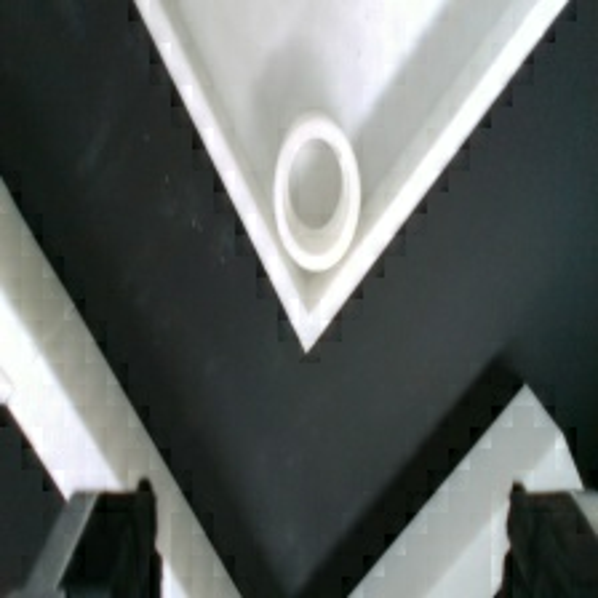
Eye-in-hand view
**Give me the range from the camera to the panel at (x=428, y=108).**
Its depth is about 17.9 cm.

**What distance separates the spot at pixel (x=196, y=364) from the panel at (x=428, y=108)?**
12.2 cm

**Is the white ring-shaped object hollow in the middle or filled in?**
It is hollow, with an open hole in the middle.

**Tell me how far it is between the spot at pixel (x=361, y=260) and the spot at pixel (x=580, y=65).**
Roughly 11.0 cm.

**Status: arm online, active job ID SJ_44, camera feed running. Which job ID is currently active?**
SJ_44

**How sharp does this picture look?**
It looks soft and low in resolution, with blocky compression marks along some edges.

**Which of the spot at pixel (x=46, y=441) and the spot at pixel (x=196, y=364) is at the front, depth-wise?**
The spot at pixel (x=46, y=441) is nearer the lens.

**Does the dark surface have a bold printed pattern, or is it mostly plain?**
It is mostly plain, with a few faint specks and smudges.

